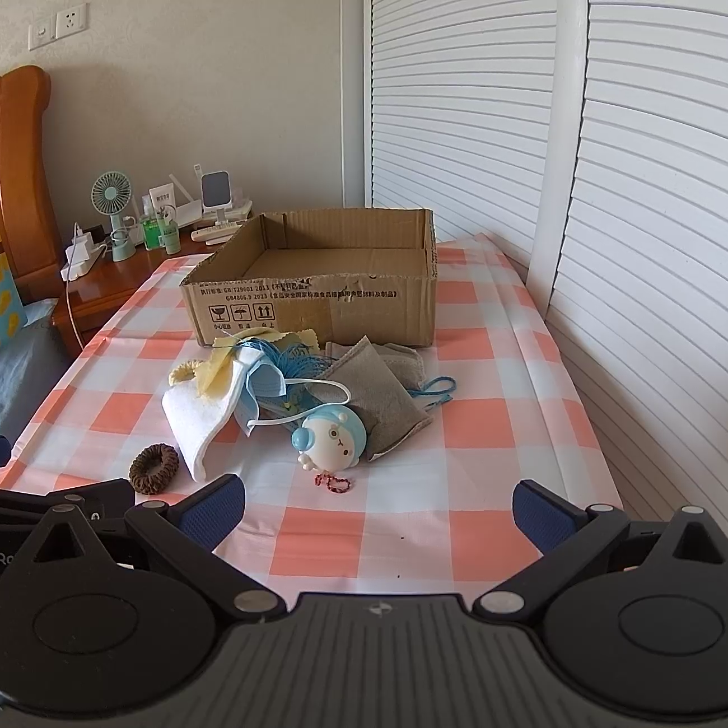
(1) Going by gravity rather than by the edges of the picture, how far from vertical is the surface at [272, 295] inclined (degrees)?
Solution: 1°
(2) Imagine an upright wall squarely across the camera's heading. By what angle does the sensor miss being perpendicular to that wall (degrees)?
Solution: 53°
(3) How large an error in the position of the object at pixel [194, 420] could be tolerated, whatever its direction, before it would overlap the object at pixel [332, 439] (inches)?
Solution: 1.7 inches
